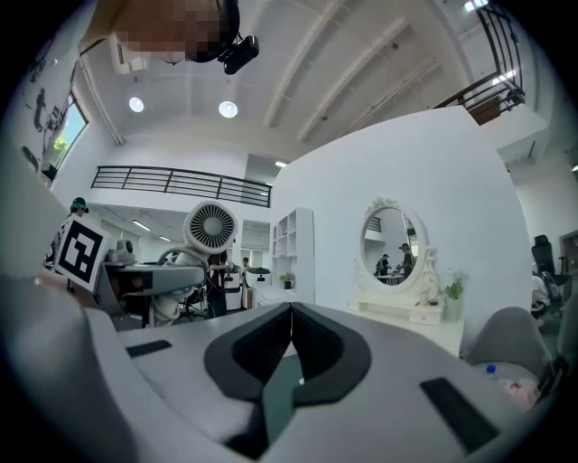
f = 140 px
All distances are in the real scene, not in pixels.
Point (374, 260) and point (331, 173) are 1.2 m apart.
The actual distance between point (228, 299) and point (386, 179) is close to 3.2 m.
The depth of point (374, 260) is 1.0 m.
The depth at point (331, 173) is 1.6 m.
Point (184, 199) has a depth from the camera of 3.2 m.
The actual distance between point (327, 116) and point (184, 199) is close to 5.4 m.
